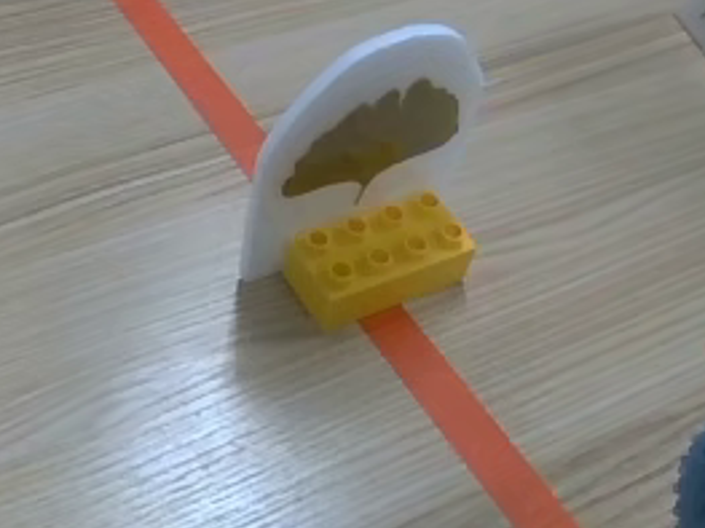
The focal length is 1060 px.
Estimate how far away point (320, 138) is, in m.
0.35
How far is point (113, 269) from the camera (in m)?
0.40
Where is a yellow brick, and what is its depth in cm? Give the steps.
Position in the image: (403, 250)
Endpoints: (292, 289), (461, 228)
Span in the image = √((461 − 292)² + (289 − 228)²) = 180 px
Physical span ≈ 6.7 cm
Depth = focal length × physical span ÷ span in the image = 1060 × 6.7 ÷ 180 = 39.5 cm
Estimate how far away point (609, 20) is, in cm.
49.7
